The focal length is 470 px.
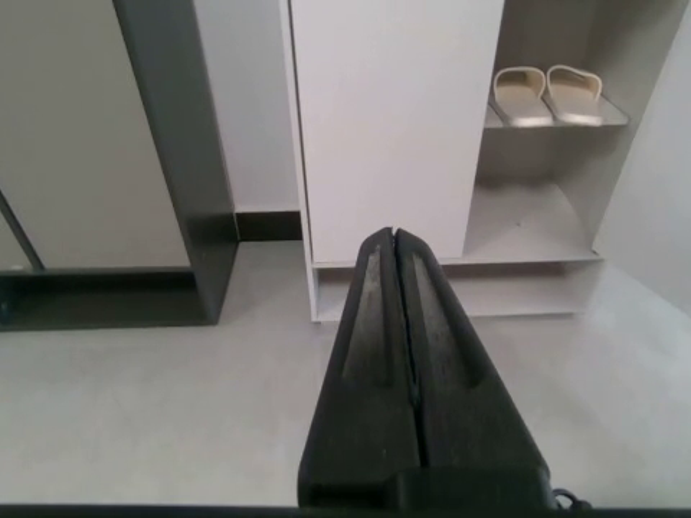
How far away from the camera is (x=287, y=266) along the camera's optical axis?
41.95 inches

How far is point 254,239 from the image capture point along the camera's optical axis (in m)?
1.14

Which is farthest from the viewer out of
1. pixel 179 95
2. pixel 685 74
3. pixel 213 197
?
pixel 213 197

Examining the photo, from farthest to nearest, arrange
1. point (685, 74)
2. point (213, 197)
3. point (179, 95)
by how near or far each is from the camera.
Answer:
point (213, 197) → point (179, 95) → point (685, 74)

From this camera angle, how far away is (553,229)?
0.90m

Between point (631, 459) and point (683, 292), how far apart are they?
26.7cm

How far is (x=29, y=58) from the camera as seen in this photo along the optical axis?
2.053 ft

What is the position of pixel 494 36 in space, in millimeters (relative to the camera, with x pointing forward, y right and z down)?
(615, 190, -285)

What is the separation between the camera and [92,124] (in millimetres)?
680

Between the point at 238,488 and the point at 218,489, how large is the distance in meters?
0.03

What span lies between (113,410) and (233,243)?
1.413 ft

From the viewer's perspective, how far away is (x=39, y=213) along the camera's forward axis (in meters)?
0.77

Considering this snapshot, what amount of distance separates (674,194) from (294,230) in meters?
0.75

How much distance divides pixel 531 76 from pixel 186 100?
0.58 m

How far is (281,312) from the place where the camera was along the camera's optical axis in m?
0.97

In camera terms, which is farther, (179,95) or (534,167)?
(534,167)

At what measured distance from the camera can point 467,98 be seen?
2.188ft

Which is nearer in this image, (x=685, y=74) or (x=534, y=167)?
(x=685, y=74)

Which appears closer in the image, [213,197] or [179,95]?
[179,95]

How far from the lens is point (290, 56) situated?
0.63 metres

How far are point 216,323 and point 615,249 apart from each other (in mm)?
737

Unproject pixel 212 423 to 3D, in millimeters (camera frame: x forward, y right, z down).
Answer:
(790, -220, 271)

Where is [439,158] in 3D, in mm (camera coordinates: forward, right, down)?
(723, 141, -150)
